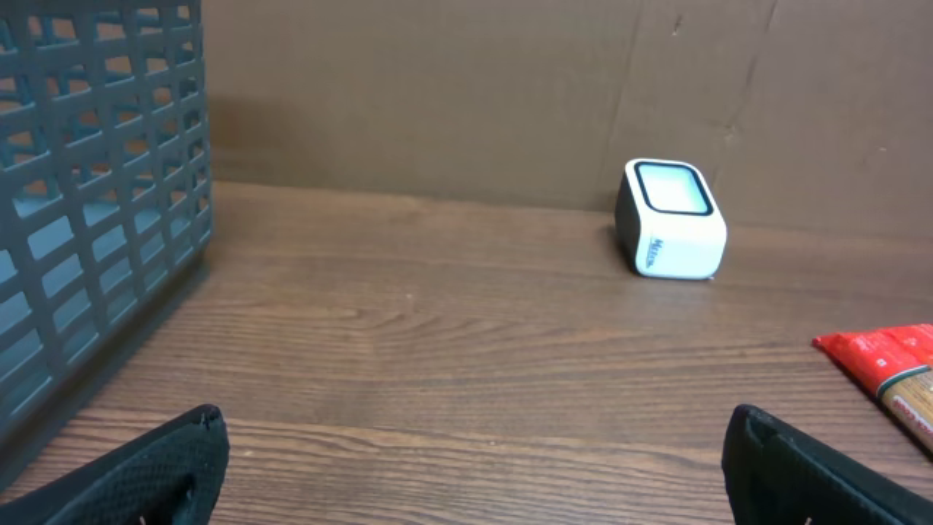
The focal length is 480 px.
1. Along the gripper's forward direction, how far do the fingertips have left to the small white scanner? Measure in metres. Tell me briefly.
About 0.370 metres along the axis.
2. The gripper needs to line up with the small white scanner; what side-to-side move does that take? Measure in metres. Tell me briefly.
That's 0.199 metres right.
